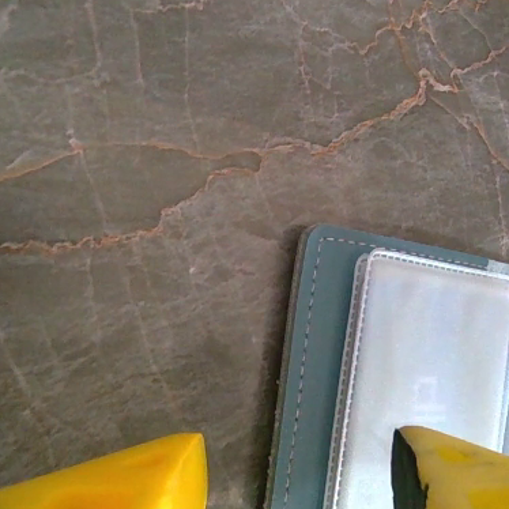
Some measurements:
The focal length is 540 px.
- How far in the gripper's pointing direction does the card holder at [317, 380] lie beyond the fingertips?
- 24 mm
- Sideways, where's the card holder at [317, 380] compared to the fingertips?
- right by 4 mm
